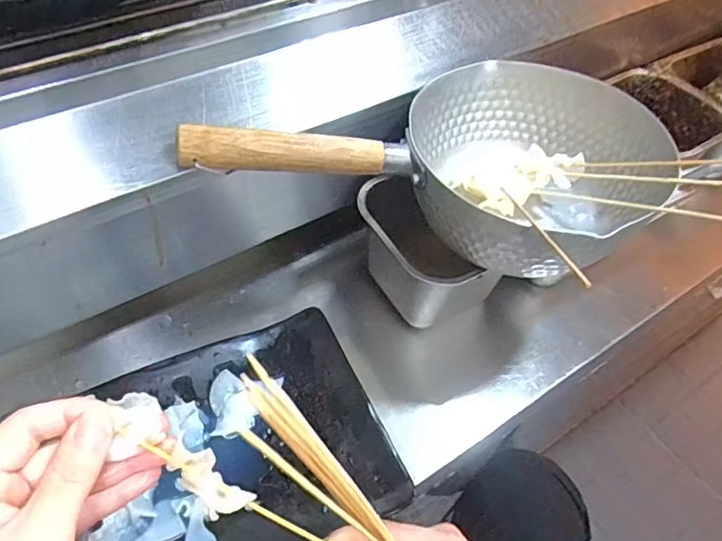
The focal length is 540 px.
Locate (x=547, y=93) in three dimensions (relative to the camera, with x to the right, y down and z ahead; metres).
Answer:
(0.165, -0.157, 0.482)

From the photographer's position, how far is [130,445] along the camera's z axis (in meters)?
0.270

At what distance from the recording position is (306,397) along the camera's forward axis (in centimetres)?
44.8

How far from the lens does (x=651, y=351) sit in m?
1.273

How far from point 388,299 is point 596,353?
0.666 ft

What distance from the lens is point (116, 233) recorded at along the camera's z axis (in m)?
0.482

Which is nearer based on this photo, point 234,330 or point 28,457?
point 28,457

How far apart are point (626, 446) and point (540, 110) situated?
1016 mm

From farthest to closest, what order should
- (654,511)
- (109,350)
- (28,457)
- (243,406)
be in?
(654,511) > (109,350) > (243,406) > (28,457)

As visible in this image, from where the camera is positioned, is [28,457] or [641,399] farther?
[641,399]

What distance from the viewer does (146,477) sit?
0.941 feet

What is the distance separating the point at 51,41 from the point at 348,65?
9.00 inches

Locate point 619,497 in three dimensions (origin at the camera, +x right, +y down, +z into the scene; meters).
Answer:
(0.560, 0.492, 1.188)

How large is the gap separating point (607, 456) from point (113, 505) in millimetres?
1189

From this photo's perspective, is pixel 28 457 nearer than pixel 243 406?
Yes

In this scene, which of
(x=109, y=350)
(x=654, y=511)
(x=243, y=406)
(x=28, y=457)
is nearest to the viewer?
(x=28, y=457)

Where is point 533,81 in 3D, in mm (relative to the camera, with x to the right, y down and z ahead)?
(151, -167, 479)

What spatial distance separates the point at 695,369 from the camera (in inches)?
51.73

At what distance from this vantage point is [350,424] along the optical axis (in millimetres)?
432

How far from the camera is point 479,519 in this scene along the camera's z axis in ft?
2.244

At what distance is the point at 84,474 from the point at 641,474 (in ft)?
4.167

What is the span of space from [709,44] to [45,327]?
0.818m

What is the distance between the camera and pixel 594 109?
46.8 centimetres
